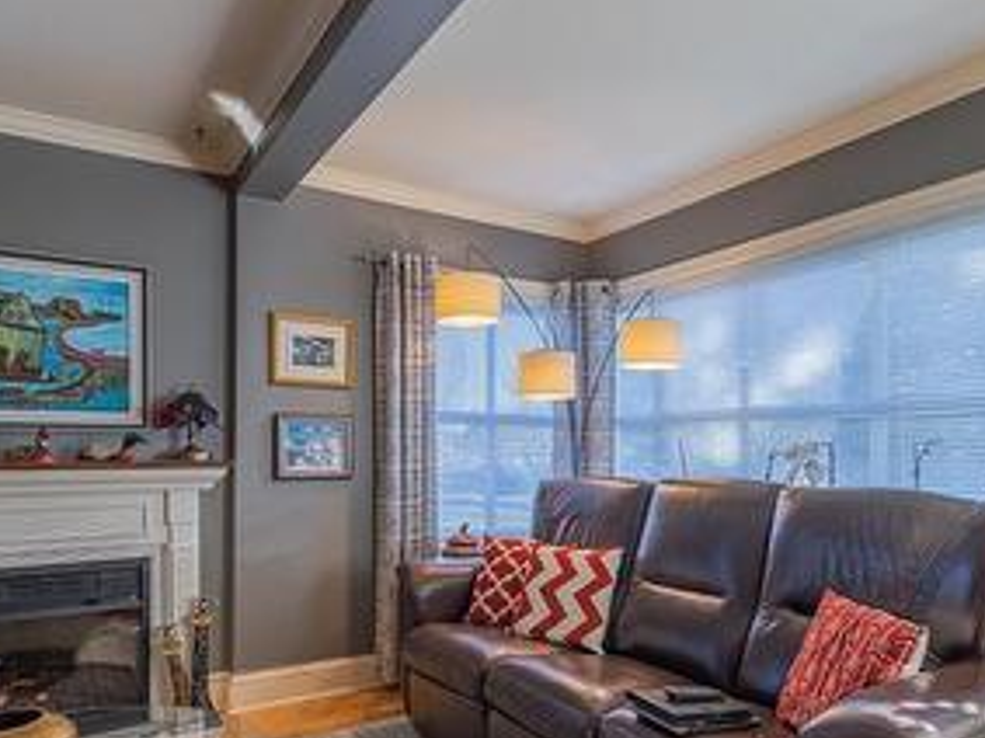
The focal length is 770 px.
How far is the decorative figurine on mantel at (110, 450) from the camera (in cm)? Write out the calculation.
Opposite edges: (78, 448), (140, 448)
Real span ≈ 26.6 cm
Span in pixels = 140 − 78 = 62 px
Distance from the camera = focal length × real span / span in pixels = 770 × 26.6 / 62 = 330.4 cm
